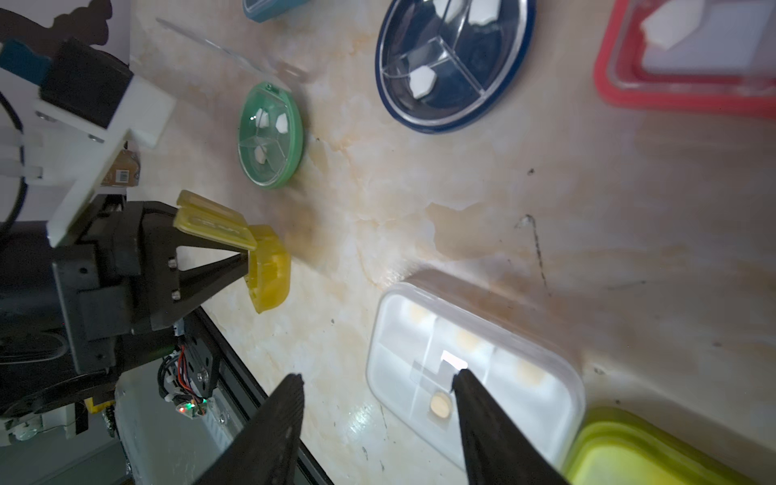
**If paper is unrolled rightward across the image from beyond both, which of the frosted white rectangular pillbox at x=503, y=336 or the small yellow translucent rectangular pillbox at x=271, y=273 vanishes under it second?**
the frosted white rectangular pillbox

**Scanning the photo from left to right, which object comes up first: the small yellow translucent rectangular pillbox at x=271, y=273 or the frosted white rectangular pillbox at x=503, y=336?**
the small yellow translucent rectangular pillbox

